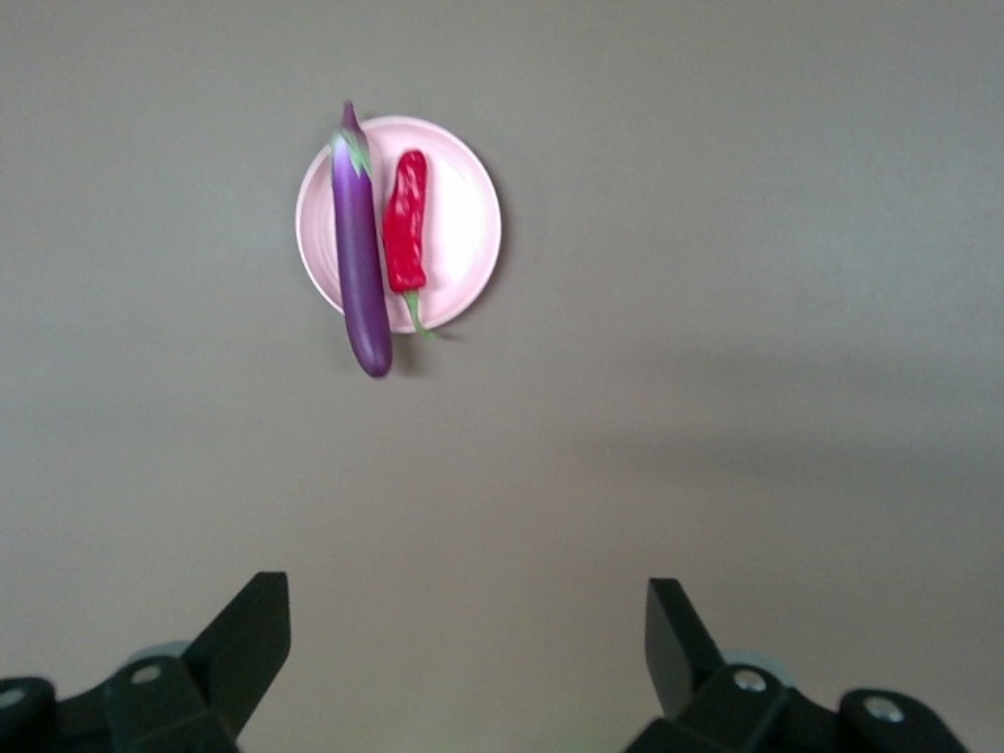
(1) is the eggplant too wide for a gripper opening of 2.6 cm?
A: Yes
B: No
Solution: A: Yes
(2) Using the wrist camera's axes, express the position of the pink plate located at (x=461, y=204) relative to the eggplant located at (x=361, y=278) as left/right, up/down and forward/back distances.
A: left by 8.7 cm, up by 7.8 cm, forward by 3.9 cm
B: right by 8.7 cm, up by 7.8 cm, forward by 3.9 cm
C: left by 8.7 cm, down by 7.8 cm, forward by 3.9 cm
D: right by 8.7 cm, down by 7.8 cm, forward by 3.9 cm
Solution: B: right by 8.7 cm, up by 7.8 cm, forward by 3.9 cm
